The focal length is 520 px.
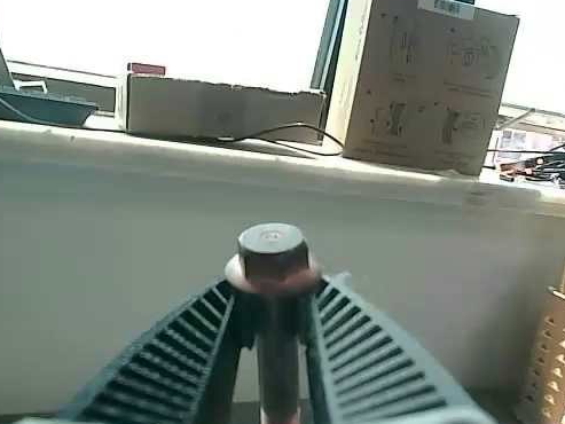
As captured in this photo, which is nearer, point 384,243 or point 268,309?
point 268,309

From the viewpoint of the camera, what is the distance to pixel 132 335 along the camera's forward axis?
0.480 metres

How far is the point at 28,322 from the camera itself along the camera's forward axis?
44.5cm

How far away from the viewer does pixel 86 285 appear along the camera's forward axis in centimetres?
45.7

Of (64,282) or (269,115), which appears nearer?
(64,282)

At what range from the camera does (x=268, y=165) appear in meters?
0.479

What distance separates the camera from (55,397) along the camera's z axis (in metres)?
0.465

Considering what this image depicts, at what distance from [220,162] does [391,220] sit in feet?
0.671

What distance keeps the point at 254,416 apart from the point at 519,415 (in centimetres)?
31.0

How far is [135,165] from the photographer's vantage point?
447 millimetres

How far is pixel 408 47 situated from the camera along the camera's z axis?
1.854ft

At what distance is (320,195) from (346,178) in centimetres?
3.4

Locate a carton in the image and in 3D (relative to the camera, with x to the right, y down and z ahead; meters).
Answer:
(422,81), at (0.157, -0.146, 0.579)

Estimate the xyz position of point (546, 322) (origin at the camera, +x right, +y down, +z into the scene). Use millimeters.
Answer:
(290, 122, 577)

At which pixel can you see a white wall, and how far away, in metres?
(84, 271), 0.454 metres

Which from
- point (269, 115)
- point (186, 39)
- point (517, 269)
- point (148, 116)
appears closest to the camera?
point (148, 116)

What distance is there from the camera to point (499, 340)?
64.9 cm

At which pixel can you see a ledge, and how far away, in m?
(141,143), 0.446 m

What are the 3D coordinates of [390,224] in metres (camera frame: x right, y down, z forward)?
(0.116, 0.013, 0.559)

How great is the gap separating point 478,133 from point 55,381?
1.709ft
